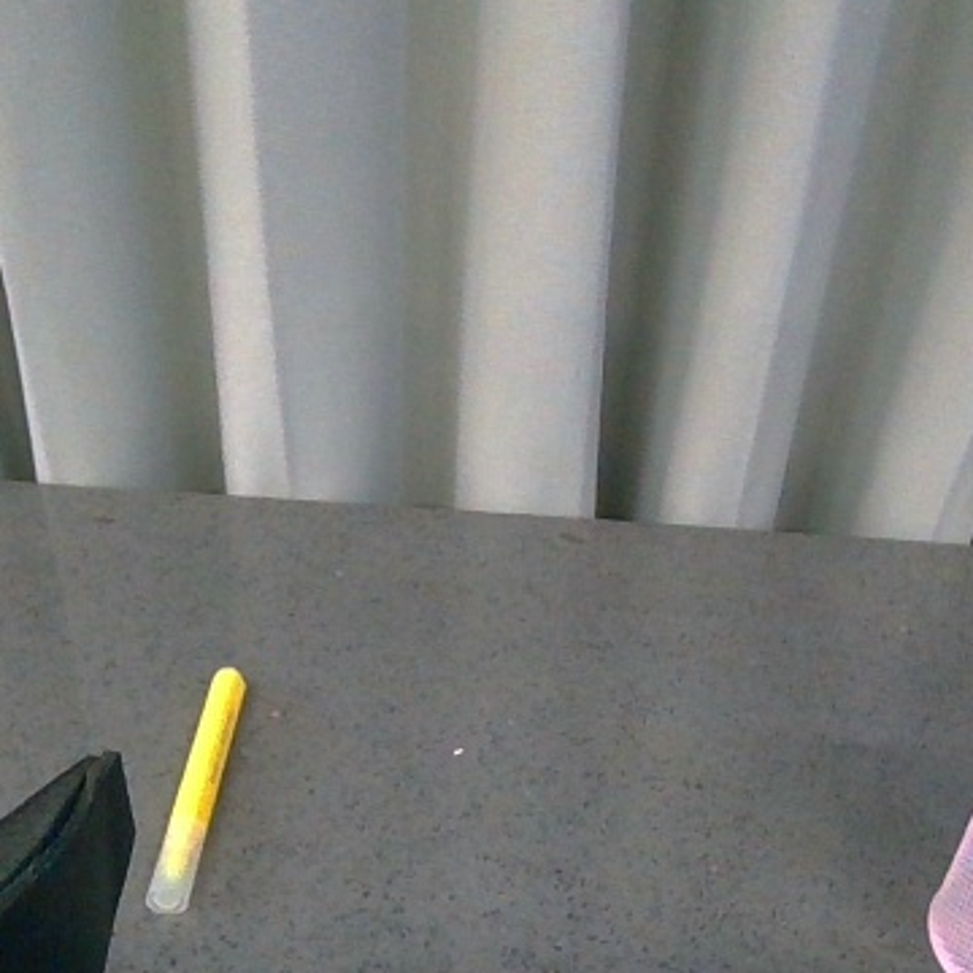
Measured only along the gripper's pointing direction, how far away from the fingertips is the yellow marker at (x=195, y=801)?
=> About 0.253 m along the axis.
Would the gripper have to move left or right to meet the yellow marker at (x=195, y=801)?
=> Left, judging by the image.
